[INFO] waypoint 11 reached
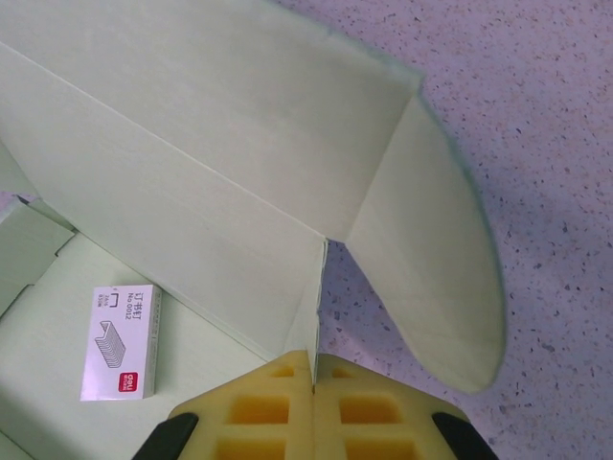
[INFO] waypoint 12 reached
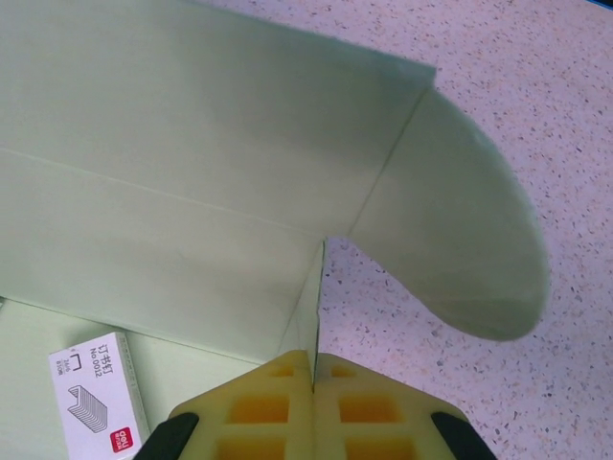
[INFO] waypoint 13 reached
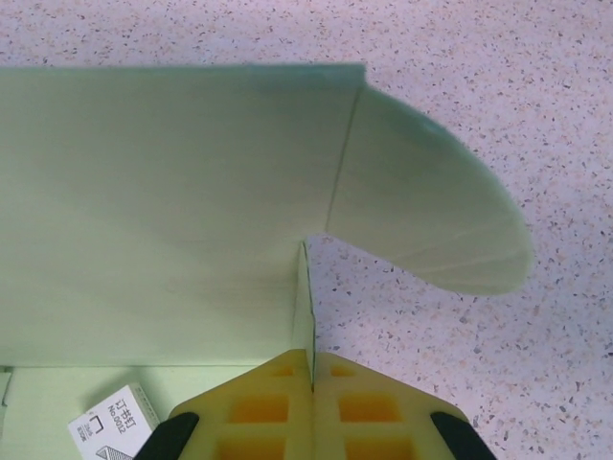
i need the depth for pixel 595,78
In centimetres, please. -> 27.2
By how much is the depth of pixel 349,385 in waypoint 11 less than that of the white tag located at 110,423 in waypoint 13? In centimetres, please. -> 10.1
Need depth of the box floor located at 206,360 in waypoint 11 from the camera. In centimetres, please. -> 19.6
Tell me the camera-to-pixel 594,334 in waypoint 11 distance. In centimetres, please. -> 21.2
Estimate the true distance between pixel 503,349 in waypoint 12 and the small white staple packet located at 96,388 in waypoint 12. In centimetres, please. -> 22.8
